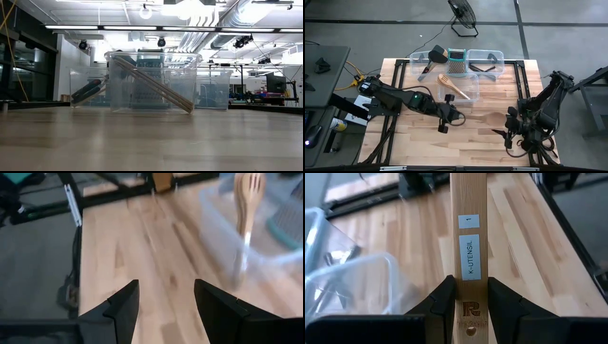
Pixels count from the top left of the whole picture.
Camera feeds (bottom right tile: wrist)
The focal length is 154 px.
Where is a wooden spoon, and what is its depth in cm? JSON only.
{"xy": [468, 229], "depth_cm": 9.6}
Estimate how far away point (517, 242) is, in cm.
39.1
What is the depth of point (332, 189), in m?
0.64
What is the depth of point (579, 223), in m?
1.27
